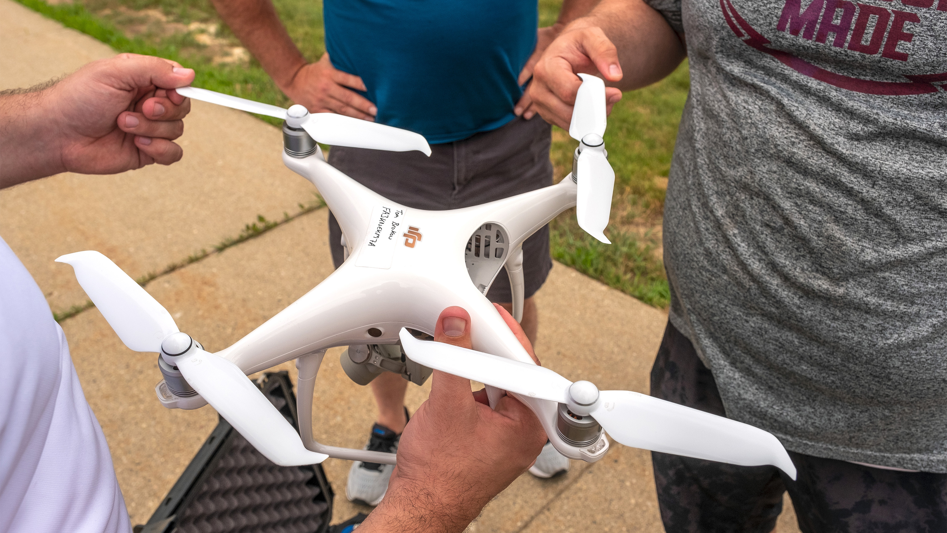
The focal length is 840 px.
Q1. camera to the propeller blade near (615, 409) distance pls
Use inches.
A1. about 19.3 inches

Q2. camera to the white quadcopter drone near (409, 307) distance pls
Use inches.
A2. about 22.3 inches

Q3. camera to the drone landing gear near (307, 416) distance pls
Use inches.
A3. about 24.7 inches

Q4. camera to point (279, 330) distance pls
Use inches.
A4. about 21.4 inches

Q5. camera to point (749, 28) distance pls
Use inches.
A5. about 24.6 inches

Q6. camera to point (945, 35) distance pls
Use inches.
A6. about 22.1 inches

